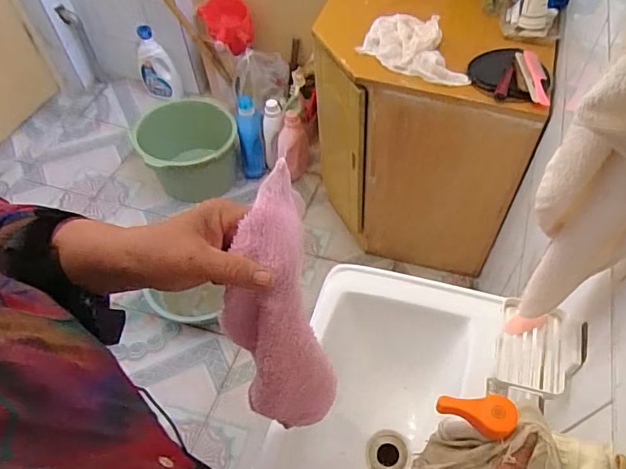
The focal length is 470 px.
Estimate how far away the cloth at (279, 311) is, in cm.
41.6
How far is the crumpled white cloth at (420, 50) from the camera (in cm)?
121.2
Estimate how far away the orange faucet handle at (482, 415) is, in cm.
36.5
